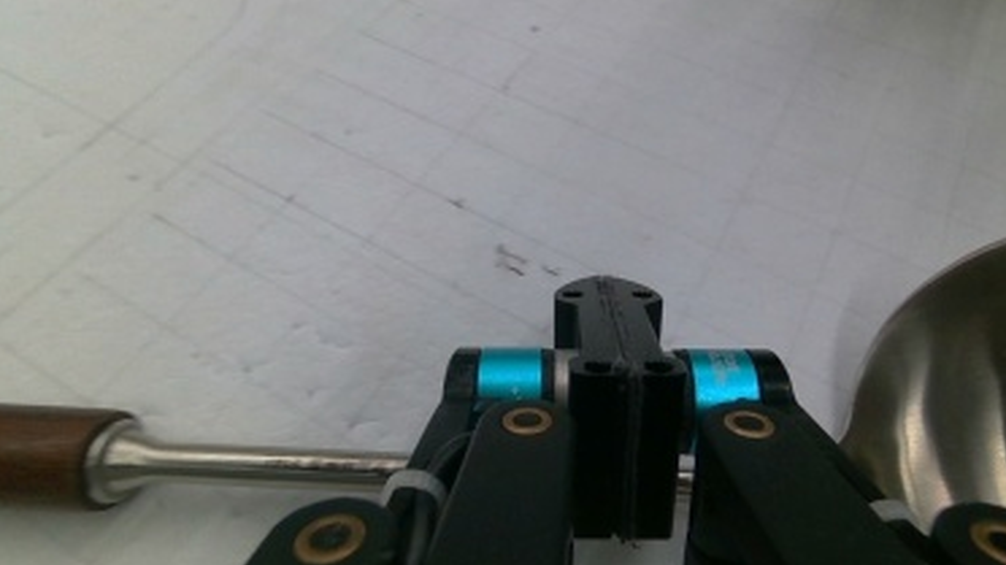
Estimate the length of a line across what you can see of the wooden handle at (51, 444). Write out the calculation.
Real span: about 1.6 cm
Endpoints: (50, 503), (52, 408)
Span in the image = sqrt((52 - 50)^2 + (503 - 408)^2) = 95 px
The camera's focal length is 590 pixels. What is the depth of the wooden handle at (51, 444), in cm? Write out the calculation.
Depth = focal length * real span / span in the image = 590 * 1.6 / 95 = 9.9 cm
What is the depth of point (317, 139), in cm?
15.2
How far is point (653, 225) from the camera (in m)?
0.142
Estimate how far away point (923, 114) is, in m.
0.164
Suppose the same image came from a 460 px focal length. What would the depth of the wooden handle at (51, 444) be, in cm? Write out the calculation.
Depth = focal length * real span / span in the image = 460 * 1.6 / 95 = 7.7 cm
